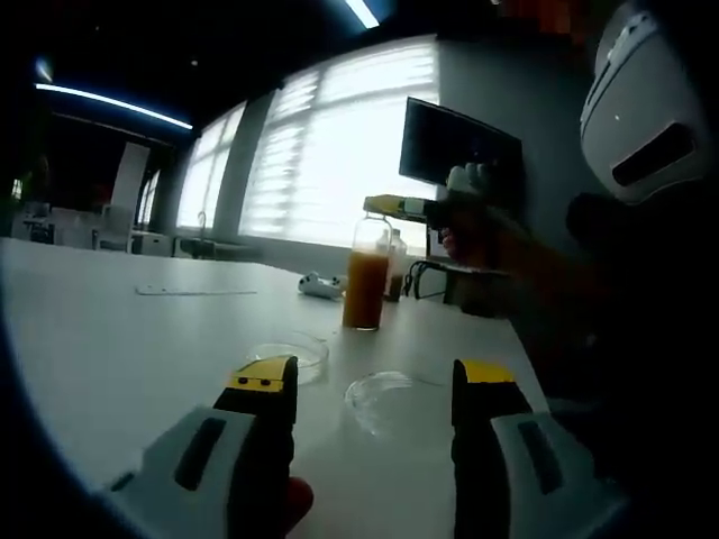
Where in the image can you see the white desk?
(124,348)

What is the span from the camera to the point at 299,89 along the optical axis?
1901 mm

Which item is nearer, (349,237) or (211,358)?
(211,358)

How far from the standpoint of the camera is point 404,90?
1.388 metres

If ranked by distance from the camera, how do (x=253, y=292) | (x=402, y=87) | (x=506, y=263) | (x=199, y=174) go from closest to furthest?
(x=506, y=263), (x=253, y=292), (x=402, y=87), (x=199, y=174)

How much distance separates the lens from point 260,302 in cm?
46.1

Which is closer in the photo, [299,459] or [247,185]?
[299,459]

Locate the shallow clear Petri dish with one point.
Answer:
[385, 401]

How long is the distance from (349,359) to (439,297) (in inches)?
36.32

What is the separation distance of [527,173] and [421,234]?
2.263 feet

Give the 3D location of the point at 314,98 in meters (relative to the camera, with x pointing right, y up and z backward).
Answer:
(-0.497, 1.501, -1.784)

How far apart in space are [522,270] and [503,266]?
0.031 meters

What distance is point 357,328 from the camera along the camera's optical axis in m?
0.401

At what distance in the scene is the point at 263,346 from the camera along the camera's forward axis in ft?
0.885

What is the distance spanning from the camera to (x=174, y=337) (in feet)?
0.716

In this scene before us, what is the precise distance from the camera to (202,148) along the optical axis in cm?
291.3

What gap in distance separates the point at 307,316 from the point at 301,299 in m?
0.140

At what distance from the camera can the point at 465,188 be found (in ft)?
1.059

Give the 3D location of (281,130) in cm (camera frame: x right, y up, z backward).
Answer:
(-82.4, 124.4, -192.3)
